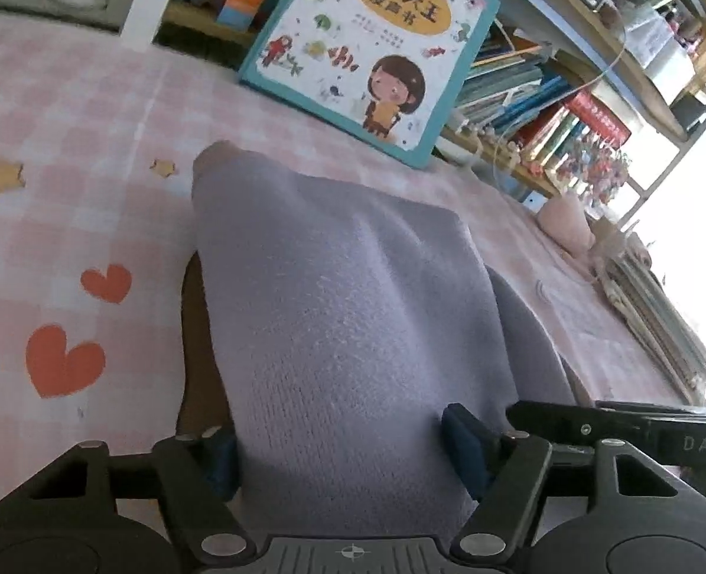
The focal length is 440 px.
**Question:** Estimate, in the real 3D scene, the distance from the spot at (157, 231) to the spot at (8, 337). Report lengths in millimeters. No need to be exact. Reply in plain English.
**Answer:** roughly 102 mm

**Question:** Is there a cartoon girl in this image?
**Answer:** Yes.

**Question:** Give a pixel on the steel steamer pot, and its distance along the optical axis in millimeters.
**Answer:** I'd need a view that shows the steel steamer pot, and this one doesn't.

